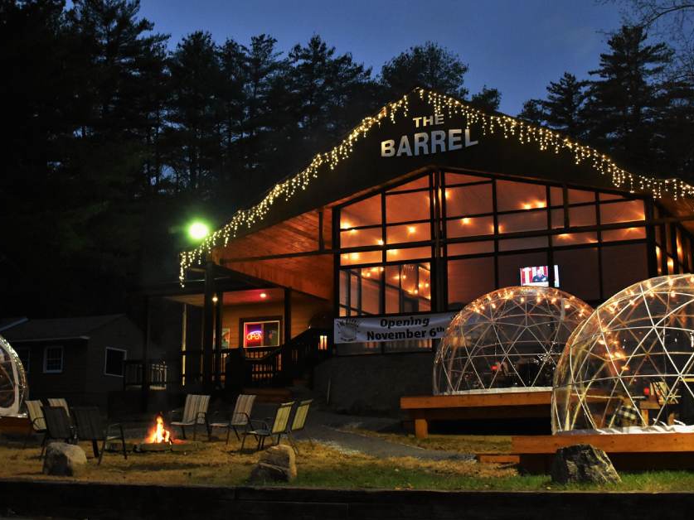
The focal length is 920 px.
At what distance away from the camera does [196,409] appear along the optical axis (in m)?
15.1

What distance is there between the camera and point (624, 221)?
833 inches

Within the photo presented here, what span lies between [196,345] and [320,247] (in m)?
11.5

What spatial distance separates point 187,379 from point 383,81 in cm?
2982

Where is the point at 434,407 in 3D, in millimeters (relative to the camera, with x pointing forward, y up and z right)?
(15325, -2451, 1437)

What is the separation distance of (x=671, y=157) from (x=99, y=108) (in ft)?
79.6

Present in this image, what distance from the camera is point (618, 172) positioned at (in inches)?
807

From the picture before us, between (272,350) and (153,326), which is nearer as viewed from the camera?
(272,350)

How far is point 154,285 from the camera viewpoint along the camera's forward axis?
26369mm

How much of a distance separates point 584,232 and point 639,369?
1068 cm

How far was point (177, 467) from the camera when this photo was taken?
11.5 m

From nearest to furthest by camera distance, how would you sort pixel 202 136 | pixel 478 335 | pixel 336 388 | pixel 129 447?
pixel 129 447 → pixel 478 335 → pixel 336 388 → pixel 202 136

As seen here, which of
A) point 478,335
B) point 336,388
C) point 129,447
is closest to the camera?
point 129,447

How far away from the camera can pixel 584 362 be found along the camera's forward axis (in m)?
11.0

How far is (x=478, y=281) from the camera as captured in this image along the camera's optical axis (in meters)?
22.8

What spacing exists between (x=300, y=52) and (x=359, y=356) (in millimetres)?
32733

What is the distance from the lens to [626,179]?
20497mm

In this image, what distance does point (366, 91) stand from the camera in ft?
162

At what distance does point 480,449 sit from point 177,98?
114 feet

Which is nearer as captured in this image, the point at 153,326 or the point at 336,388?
the point at 336,388

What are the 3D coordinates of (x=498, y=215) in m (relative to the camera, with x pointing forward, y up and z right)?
(22.67, 1.08, 3.69)

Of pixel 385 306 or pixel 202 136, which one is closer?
pixel 385 306

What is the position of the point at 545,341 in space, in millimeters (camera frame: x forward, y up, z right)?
(16729, -1465, 3562)
